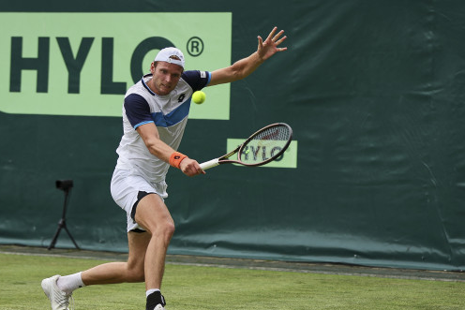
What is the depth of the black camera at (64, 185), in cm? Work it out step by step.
Endpoints: (55, 185), (73, 184)
True span ≈ 18.3 cm
Span in pixels = sqrt((73 - 55)^2 + (185 - 184)^2) = 18 px
Focal length ≈ 1900 px
Depth = focal length * true span / span in pixels = 1900 * 18.3 / 18 = 1931.7 cm
